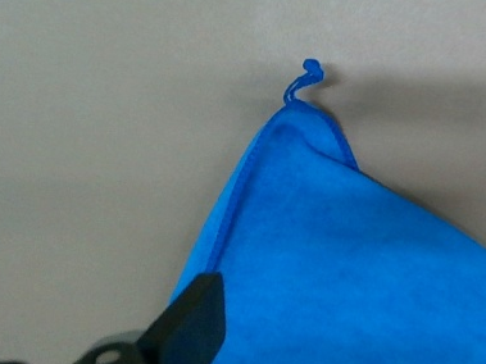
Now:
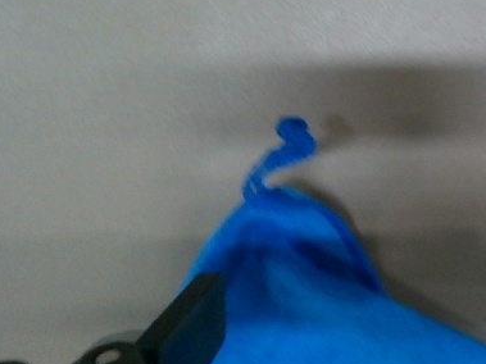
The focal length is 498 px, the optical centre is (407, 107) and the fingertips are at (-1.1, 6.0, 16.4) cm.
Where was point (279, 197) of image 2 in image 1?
[303, 106]
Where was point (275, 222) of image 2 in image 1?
[296, 123]
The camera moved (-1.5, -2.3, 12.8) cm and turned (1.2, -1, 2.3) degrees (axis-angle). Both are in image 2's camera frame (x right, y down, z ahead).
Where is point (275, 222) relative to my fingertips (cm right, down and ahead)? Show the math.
In image 1: (296, 123)
Lens distortion: small
Without the rotation = (296, 123) rotated by (-1.2, 1, -2.3) degrees = (306, 138)
Disparity in y = 138 - 222 = -84 px
Pixels from centre = 138 - 107 = 31 px
Depth = (focal length * move down - pixels from centre * move ahead) / disparity = (498 * (-2.3) - 31 * 12.8) / (-84) = (-1145.4 - 396.8) / (-84) = -1542.2 / (-84) = 18.4 cm
Right of the camera = (x - centre x) * depth / focal length = (275 - 407) * 18.4 / 498 = -4.9 cm
Down from the camera = (y - centre y) * depth / focal length = (222 - 107) * 18.4 / 498 = 4.2 cm
Offset = (right, down, depth) - fingertips = (-4.9, 4.2, 18.4) - (-1.1, 6.0, 16.4) = (-3.8, -1.8, 2.0) cm
Between the fingers? no
